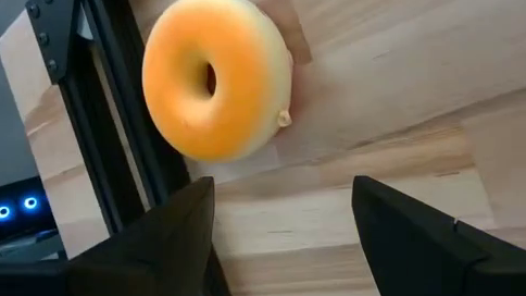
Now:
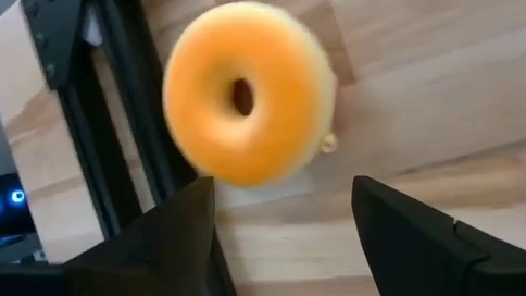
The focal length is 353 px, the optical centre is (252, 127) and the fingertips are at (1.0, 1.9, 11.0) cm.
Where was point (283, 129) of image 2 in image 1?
[239, 106]
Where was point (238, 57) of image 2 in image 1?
[200, 42]
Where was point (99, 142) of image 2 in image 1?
[96, 129]
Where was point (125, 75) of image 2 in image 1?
[113, 66]
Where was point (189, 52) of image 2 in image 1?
[160, 40]
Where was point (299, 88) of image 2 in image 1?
[251, 67]
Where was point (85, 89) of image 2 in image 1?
[83, 82]
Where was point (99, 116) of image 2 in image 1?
[98, 107]
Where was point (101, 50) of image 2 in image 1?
[95, 44]
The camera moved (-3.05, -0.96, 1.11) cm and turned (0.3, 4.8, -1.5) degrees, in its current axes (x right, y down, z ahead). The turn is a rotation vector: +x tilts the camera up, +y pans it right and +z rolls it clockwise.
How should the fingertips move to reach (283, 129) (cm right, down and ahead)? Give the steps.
Same point in image 1: (239, 106)
Lens distortion: small
Without the rotation = (239, 106) rotated by (-0.3, -4.8, 1.5) degrees = (210, 107)
Parallax in x = 210 − 283 = -73 px
Pixels from centre = 210 − 252 = -42 px
Depth = (focal length × move right − pixels from centre × move ahead) / parallax = (353 × (-3.05) − (-42) × 1.11) / (-73) = (-1076.65 − (-46.62)) / (-73) = -1030.03 / (-73) = 14.1 cm
Right of the camera = (x − centre x) × depth / focal length = (283 − 252) × 14.1 / 353 = 1.2 cm
Down from the camera = (y − centre y) × depth / focal length = (129 − 127) × 14.1 / 353 = 0.1 cm
From the fingertips = (right, down, depth) − fingertips = (1.2, 0.1, 14.1) − (1.0, 1.9, 11.0) = (0.2, -1.8, 3.1) cm
Between the fingers? no
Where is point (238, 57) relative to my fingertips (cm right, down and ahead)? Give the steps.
Same point in image 1: (200, 42)
Lens distortion: small
Without the rotation = (200, 42) rotated by (-0.3, -4.8, 1.5) degrees = (172, 41)
Parallax in x = 172 − 238 = -66 px
Pixels from centre = 172 − 252 = -80 px
Depth = (focal length × move right − pixels from centre × move ahead) / parallax = (353 × (-3.05) − (-80) × 1.11) / (-66) = (-1076.65 − (-88.8)) / (-66) = -987.85 / (-66) = 15.0 cm
Right of the camera = (x − centre x) × depth / focal length = (238 − 252) × 15.0 / 353 = -0.6 cm
Down from the camera = (y − centre y) × depth / focal length = (57 − 127) × 15.0 / 353 = -3.0 cm
From the fingertips = (right, down, depth) − fingertips = (-0.6, -3.0, 15.0) − (1.0, 1.9, 11.0) = (-1.6, -4.9, 4.0) cm
Between the fingers? no
